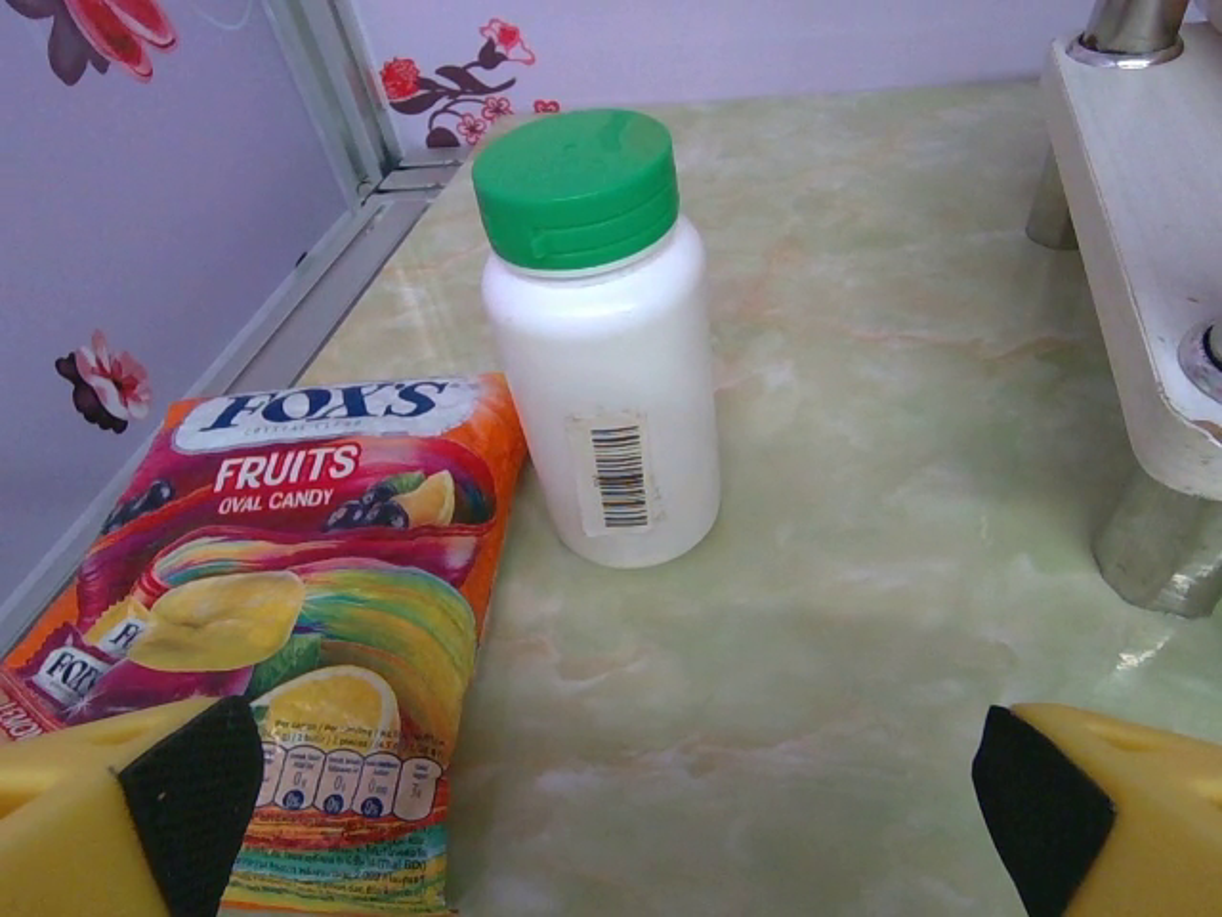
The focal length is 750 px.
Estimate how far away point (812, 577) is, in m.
0.194
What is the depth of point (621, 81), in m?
0.426
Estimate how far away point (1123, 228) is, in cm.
17.0
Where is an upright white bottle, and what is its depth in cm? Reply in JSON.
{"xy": [602, 363], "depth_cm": 15.3}
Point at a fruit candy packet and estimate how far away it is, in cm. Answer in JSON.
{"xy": [316, 612], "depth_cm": 17.1}
